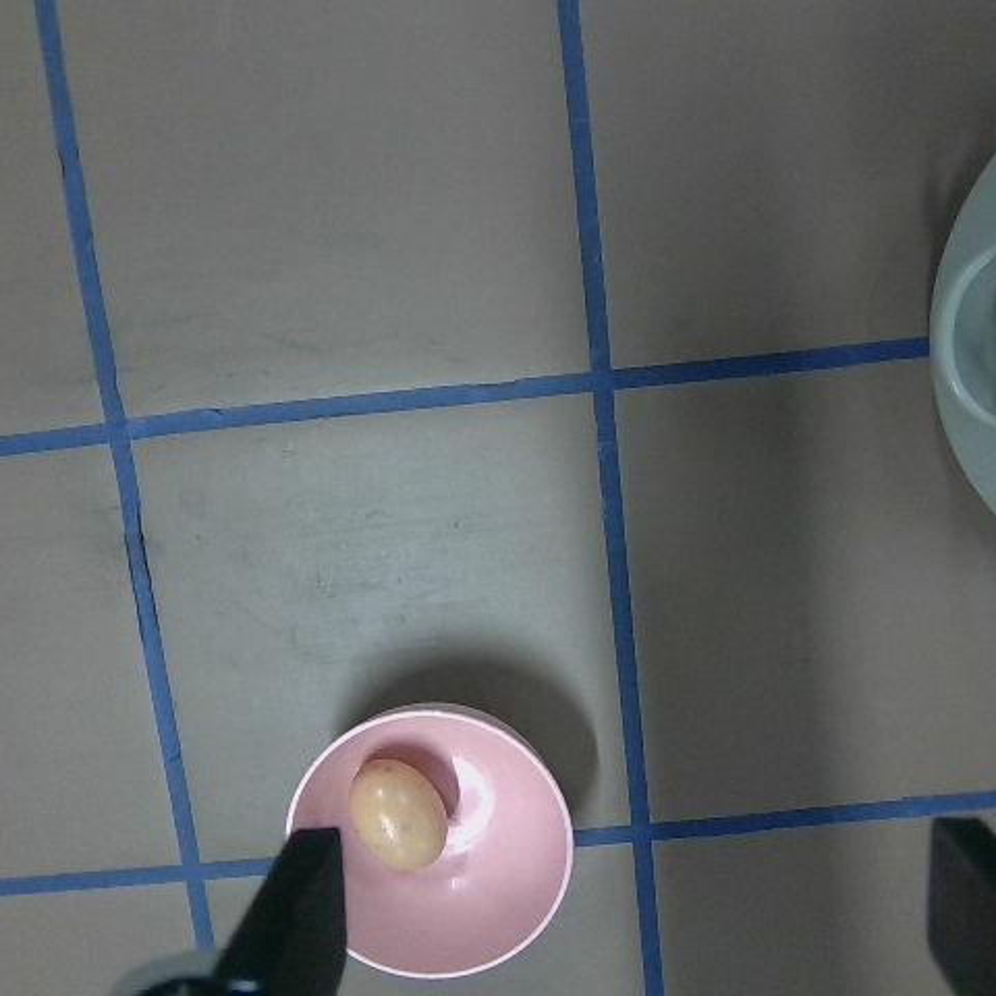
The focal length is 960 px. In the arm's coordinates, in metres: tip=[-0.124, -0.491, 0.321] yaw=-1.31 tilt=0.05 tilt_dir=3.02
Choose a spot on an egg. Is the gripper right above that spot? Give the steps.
Egg: pixel (399, 814)
Spot straight below the gripper: (590, 518)
Offset right in the image ≈ -0.094 m
Offset up in the image ≈ -0.138 m
Image right, in the arm's axes = (cos(yaw), sin(yaw)) = (cos(-1.31), sin(-1.31)) = (0.258, -0.966)
Image up, in the arm's axes = (-sin(yaw), cos(yaw)) = (0.966, 0.258)
Move = offset right × image right + offset up × image up = -0.094 × (0.258, -0.966) + (-0.138) × (0.966, 0.258) = (-0.158, 0.055) m
Goal = tip + move = (-0.124, -0.491) + (-0.158, 0.055) = (-0.282, -0.436) m
Distance to move = √((-0.158)² + 0.055²) = 0.167 m
Lined up (within 0.02 m)? 0.167 ≥ 0.02, so no
